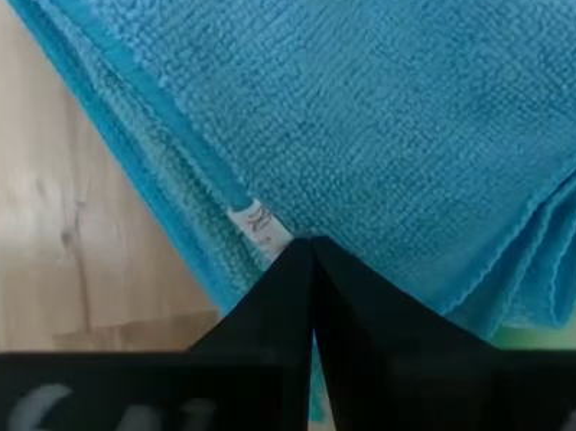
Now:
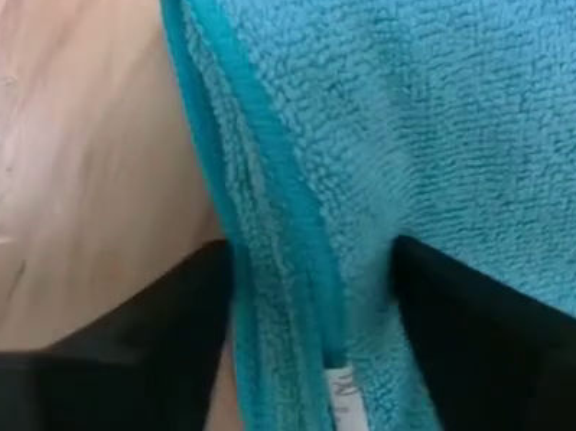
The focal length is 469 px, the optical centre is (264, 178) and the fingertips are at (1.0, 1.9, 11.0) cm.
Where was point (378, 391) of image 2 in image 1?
[293, 212]
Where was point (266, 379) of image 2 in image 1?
[201, 238]
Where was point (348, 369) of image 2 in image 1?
[255, 205]
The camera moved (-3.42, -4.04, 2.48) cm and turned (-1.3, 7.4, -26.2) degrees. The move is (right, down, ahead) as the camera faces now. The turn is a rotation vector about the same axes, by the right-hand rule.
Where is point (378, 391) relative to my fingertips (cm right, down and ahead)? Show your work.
In image 1: (293, 212)
Lens distortion: small
Corrected for the turn = (293, 212) rotated by (1.3, -7.4, 26.2) degrees = (219, 197)
Shift in y = 197 − 391 = -194 px
Pixels from centre = 197 − 178 = 19 px
Depth = (focal length × move down − pixels from centre × move ahead) / shift = (469 × (-4.04) − 19 × 2.48) / (-194) = (-1894.76 − 47.12) / (-194) = -1941.88 / (-194) = 10.0 cm
Right of the camera = (x − centre x) × depth / focal length = (378 − 264) × 10.0 / 469 = 2.4 cm
Down from the camera = (y − centre y) × depth / focal length = (391 − 178) × 10.0 / 469 = 4.5 cm
Offset = (right, down, depth) − fingertips = (2.4, 4.5, 10.0) − (1.0, 1.9, 11.0) = (1.4, 2.6, -1.0) cm
Is that point where the fingertips would close? no
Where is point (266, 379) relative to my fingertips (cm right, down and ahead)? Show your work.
In image 1: (201, 238)
Lens distortion: small
Corrected for the turn = (201, 238) rotated by (1.3, -7.4, 26.2) degrees = (122, 180)
Shift in y = 180 − 379 = -199 px
Pixels from centre = 180 − 178 = 2 px
Depth = (focal length × move down − pixels from centre × move ahead) / shift = (469 × (-4.04) − 2 × 2.48) / (-199) = (-1894.76 − 4.96) / (-199) = -1899.72 / (-199) = 9.5 cm
Right of the camera = (x − centre x) × depth / focal length = (266 − 264) × 9.5 / 469 = 0.0 cm
Down from the camera = (y − centre y) × depth / focal length = (379 − 178) × 9.5 / 469 = 4.1 cm
Offset = (right, down, depth) − fingertips = (0.0, 4.1, 9.5) − (1.0, 1.9, 11.0) = (-1.0, 2.2, -1.5) cm
Is that point where the fingertips would close? maybe
